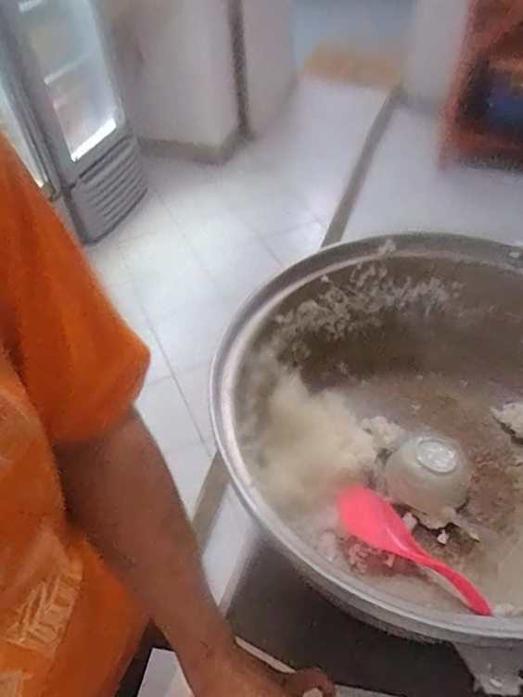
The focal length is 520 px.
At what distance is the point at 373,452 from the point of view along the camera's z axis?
657mm

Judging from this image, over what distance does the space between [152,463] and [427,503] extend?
0.33 meters

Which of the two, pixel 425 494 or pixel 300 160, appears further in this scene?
pixel 425 494

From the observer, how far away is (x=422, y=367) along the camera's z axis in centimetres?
77.2

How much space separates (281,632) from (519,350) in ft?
1.53

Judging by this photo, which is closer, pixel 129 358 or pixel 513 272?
pixel 129 358

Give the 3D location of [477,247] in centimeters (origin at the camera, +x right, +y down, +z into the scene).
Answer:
(28.4, -13.4, 68.8)

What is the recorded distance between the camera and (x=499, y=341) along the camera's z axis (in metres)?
0.72

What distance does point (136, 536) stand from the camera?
402 millimetres

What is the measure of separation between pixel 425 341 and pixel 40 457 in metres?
0.60

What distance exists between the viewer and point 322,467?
0.65m

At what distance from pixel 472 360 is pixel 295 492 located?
335mm

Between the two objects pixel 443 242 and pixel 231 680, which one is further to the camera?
pixel 443 242

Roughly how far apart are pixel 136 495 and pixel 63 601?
0.298 ft

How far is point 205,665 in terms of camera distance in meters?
0.41

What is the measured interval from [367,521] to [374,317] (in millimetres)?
291

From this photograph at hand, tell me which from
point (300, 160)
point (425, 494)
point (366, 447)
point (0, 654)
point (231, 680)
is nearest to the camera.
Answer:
point (0, 654)

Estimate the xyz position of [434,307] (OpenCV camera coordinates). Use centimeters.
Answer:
(25.3, -6.0, 76.4)

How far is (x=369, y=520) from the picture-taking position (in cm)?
59.9

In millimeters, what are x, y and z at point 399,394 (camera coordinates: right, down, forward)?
(196, 65, 745)

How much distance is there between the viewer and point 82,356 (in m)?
0.36

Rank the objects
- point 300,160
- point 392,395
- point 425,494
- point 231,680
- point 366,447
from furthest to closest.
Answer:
point 392,395
point 366,447
point 425,494
point 300,160
point 231,680

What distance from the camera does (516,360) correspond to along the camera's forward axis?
708mm
